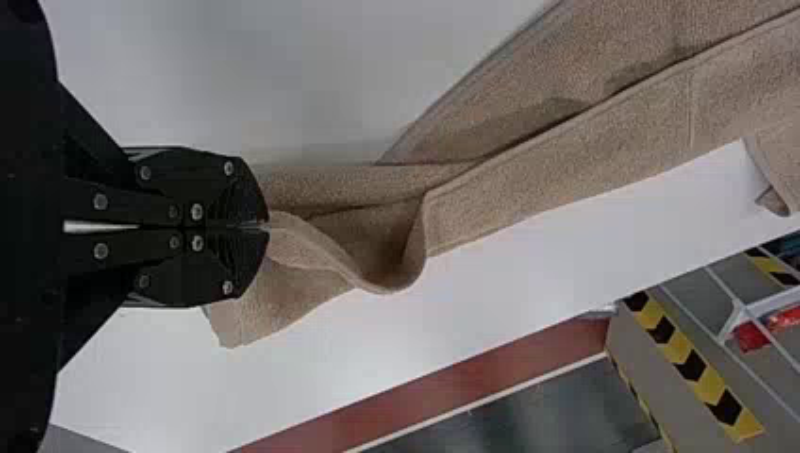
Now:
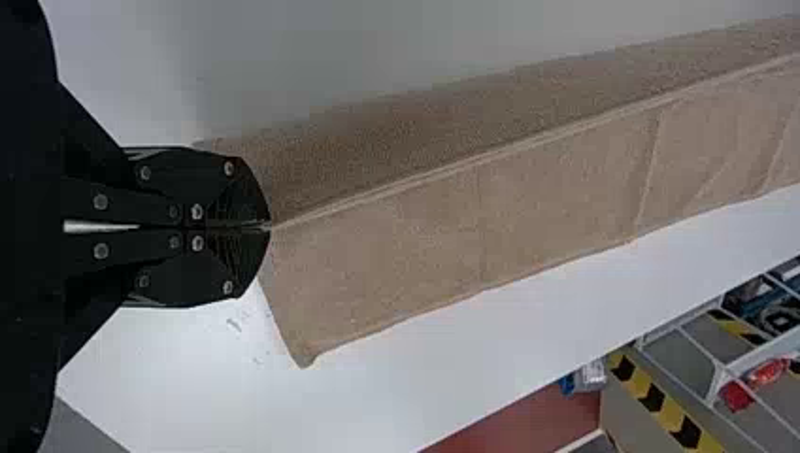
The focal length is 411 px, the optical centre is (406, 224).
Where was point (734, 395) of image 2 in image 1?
[749, 335]
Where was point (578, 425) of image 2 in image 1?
[584, 347]
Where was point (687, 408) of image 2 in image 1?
[696, 343]
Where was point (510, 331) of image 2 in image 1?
[464, 285]
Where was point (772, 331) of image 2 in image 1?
out of view
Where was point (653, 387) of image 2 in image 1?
[664, 320]
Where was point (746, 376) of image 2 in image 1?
[766, 318]
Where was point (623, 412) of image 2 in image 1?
[630, 342]
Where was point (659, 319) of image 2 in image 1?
[663, 276]
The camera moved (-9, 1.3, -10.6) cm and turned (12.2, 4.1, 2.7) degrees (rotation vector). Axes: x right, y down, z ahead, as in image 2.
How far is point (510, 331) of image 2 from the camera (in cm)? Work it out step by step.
Same point in image 1: (464, 285)
Lens distortion: small
Without the rotation = (464, 285) rotated by (-12.2, -4.1, -2.7) degrees = (442, 376)
Shift in x = 442 − 510 = -68 px
Pixels from centre = 442 − 406 = 36 px
Depth = (focal length × move right − pixels from centre × move ahead) / shift = (411 × (-9) − 36 × (-10.6)) / (-68) = (-3699 − (-381.6)) / (-68) = -3317.4 / (-68) = 48.8 cm
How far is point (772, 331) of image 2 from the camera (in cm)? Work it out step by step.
Same point in image 1: out of view, so can't triangulate
Depth by eye ≈ 210.8 cm
